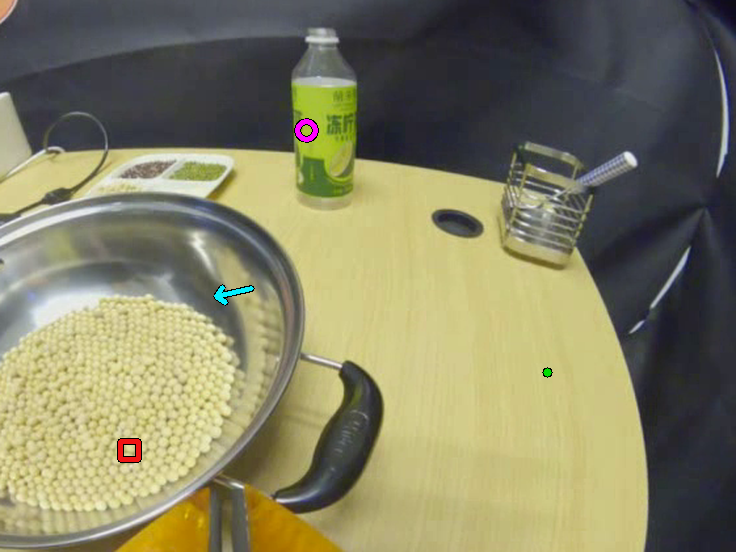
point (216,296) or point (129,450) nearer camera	Point (129,450)
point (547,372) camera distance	283 millimetres
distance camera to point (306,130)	382 millimetres
